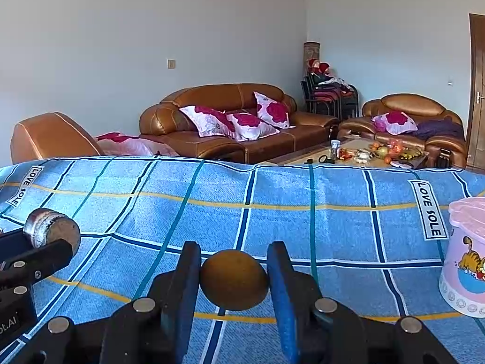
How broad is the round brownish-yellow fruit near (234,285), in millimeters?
Roughly 26 millimeters

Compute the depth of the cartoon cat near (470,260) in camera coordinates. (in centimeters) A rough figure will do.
Roughly 17 centimeters

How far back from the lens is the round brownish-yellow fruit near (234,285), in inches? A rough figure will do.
Roughly 4 inches

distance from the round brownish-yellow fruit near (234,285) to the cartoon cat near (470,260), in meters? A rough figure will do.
Roughly 0.20 meters

